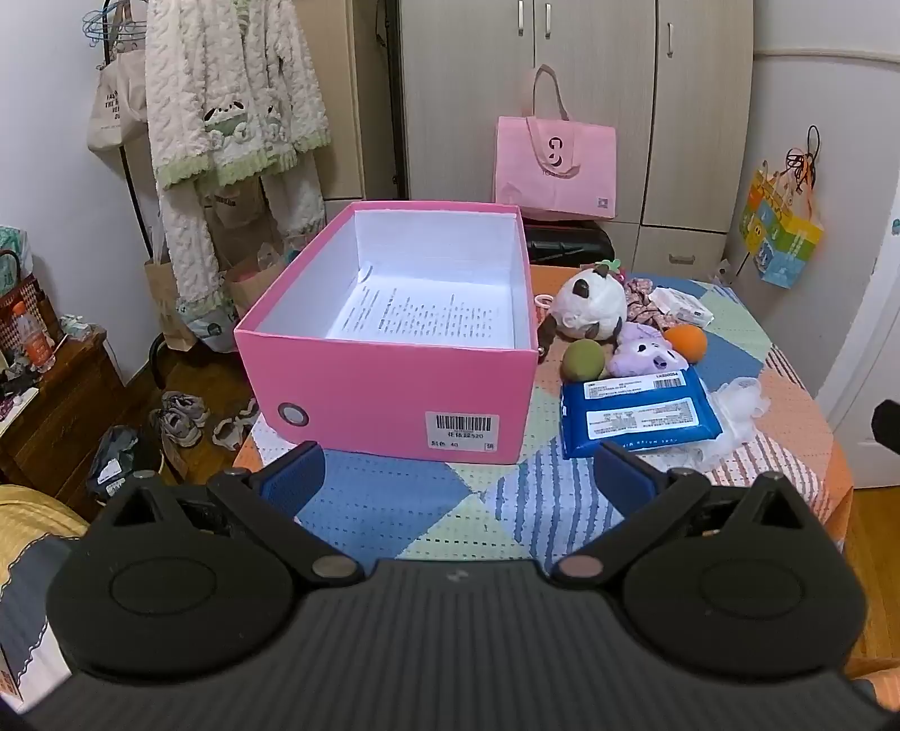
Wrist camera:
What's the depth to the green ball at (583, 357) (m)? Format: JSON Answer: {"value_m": 0.356}
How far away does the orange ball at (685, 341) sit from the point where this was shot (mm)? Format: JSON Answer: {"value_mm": 384}
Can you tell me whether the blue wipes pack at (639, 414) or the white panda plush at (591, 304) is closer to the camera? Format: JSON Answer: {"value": "blue wipes pack"}
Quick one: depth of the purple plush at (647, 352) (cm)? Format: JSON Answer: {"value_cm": 35.6}
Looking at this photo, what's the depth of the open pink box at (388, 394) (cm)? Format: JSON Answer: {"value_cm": 26.7}
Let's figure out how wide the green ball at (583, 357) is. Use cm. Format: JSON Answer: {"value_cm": 4.0}
